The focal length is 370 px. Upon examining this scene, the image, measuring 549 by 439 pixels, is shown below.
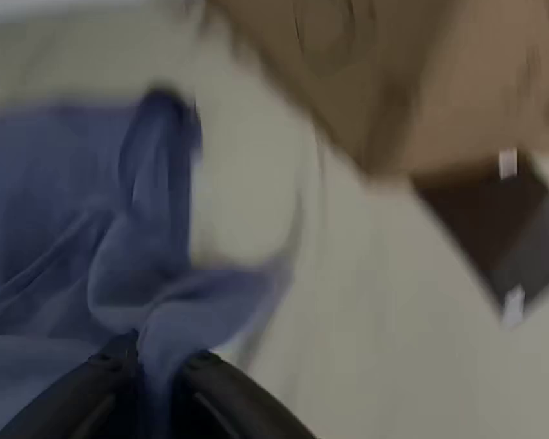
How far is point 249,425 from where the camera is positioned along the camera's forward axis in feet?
0.226

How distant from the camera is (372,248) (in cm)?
25.6

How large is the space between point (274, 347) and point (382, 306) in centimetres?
7.8

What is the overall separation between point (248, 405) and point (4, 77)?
40.1 cm

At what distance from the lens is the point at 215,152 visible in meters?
0.282

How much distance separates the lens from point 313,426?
6.72 inches

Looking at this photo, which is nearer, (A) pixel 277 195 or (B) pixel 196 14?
(A) pixel 277 195

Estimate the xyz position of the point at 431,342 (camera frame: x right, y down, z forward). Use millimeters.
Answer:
(104, 76, 220)

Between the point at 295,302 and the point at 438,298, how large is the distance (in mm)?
107

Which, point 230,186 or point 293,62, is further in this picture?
point 293,62

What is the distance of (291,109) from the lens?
347mm

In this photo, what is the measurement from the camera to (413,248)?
0.873 ft

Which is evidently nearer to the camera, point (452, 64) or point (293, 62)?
point (452, 64)

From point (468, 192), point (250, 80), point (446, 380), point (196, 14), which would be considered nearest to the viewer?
point (446, 380)

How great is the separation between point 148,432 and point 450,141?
336mm

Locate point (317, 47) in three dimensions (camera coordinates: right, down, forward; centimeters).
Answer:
(5.5, -17.8, 36.8)

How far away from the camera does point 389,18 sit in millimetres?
270

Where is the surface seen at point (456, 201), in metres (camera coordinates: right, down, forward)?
(0.168, -0.013, 0.316)

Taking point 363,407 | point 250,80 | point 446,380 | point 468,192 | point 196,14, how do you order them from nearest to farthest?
point 363,407
point 446,380
point 468,192
point 250,80
point 196,14

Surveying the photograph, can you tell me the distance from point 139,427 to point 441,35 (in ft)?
0.932

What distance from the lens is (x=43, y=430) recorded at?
54 mm

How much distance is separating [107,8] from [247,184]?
1.325 feet

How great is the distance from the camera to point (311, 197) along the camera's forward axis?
0.898 feet
